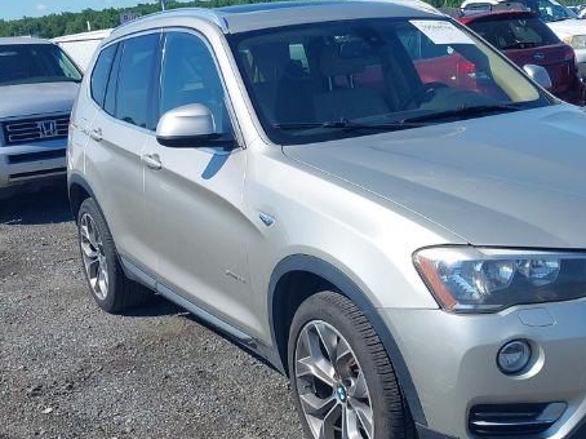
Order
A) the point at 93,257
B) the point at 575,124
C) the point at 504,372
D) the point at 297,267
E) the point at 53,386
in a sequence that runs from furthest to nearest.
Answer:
1. the point at 93,257
2. the point at 53,386
3. the point at 575,124
4. the point at 297,267
5. the point at 504,372

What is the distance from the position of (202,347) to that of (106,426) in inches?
41.6

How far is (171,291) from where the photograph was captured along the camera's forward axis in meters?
5.23

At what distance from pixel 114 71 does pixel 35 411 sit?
2139mm

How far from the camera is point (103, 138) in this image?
19.4 ft

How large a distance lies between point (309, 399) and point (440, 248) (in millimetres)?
1045

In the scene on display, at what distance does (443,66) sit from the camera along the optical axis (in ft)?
16.4

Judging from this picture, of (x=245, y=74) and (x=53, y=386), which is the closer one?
(x=245, y=74)

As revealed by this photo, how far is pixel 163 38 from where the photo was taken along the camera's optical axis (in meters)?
5.44

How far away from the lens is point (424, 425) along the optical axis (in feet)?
10.8

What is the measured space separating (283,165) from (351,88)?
31.3 inches

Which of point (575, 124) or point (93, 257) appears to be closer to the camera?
point (575, 124)

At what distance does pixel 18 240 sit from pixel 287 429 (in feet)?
18.9

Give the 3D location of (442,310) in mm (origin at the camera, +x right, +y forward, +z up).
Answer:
(492, 3172, -300)

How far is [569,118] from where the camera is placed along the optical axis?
15.2 ft

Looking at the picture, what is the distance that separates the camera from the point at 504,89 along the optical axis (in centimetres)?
499

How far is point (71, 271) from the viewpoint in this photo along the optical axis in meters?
8.13

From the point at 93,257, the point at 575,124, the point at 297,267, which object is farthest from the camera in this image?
the point at 93,257

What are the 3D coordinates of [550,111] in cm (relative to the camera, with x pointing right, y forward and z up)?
(127, 475, 53)

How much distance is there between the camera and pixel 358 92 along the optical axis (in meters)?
4.64

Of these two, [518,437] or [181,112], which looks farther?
[181,112]

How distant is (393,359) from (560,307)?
2.02ft

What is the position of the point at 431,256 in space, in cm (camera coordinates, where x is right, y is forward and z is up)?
(46, 323, -12)
